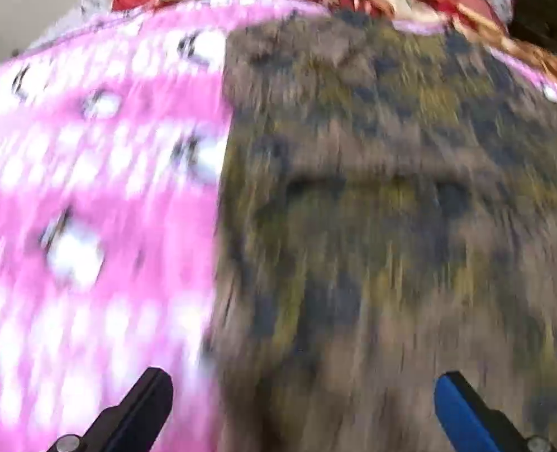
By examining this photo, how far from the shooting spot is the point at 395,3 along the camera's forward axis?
0.379 meters

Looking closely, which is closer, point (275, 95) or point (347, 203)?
point (347, 203)

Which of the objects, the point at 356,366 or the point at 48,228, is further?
the point at 48,228

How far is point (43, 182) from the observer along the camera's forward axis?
18.2 centimetres

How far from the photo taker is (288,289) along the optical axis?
16.1 centimetres

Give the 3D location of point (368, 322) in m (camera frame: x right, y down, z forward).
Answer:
(0.043, 0.046, 0.156)

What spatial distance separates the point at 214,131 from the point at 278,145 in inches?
2.07

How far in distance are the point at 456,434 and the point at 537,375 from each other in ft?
0.360

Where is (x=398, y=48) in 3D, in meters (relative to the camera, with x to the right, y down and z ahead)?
(0.118, -0.189, 0.306)

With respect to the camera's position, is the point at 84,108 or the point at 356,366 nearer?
the point at 356,366

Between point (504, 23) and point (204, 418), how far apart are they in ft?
4.681

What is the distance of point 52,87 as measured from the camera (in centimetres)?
26.0

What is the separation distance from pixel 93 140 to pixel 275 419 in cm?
20.9

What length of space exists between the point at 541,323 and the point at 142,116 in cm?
30.8

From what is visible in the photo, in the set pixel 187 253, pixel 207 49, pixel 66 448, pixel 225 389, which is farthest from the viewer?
pixel 207 49

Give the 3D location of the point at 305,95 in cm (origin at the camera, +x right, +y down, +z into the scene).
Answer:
(1.9, -9.9, 24.6)

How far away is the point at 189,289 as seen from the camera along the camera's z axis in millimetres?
161

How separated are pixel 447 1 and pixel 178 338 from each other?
669 mm

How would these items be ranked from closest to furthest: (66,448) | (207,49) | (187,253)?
1. (66,448)
2. (187,253)
3. (207,49)

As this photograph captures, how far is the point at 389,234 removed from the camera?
19.2 centimetres

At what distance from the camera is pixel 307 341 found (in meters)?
0.146

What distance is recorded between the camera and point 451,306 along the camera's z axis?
0.541ft

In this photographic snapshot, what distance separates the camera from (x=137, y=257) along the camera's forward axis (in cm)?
16.7
